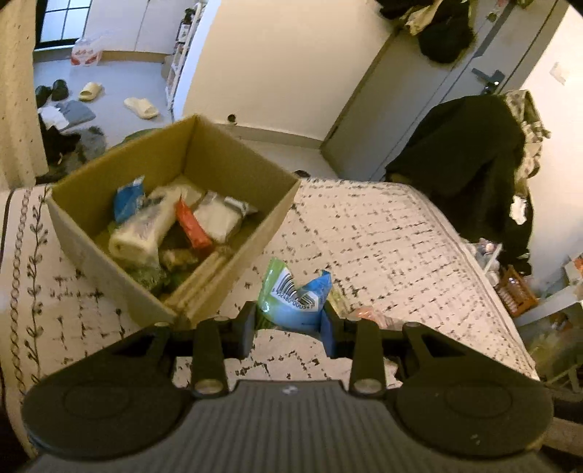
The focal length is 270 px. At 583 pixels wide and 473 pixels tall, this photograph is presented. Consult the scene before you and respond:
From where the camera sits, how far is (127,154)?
21.0 centimetres

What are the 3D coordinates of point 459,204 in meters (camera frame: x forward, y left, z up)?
(0.575, -0.422, 0.094)

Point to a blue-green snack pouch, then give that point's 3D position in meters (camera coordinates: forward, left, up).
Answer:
[294, 295], at (0.133, -0.003, -0.026)

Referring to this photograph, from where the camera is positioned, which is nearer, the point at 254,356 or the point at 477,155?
the point at 254,356

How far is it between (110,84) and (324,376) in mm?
1845

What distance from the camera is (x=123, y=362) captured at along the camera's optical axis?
6.1 cm

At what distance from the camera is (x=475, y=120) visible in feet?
1.692

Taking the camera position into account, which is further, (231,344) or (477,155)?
(477,155)

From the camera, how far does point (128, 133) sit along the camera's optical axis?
3.266ft

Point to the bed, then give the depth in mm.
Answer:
(382, 247), 419 mm

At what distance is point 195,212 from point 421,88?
1285 millimetres

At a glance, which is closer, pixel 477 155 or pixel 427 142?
pixel 477 155

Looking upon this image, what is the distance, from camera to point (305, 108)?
4.490 feet

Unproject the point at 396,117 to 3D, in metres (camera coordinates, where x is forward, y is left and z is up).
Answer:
(1.193, -0.543, 0.633)

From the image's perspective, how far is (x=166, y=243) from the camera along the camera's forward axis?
0.804 ft

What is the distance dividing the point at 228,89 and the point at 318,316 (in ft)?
4.140

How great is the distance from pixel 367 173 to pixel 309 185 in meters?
1.069

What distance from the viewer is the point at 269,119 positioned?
4.395 ft

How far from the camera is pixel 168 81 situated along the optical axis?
1.296 m

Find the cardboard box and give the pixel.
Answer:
(233, 269)
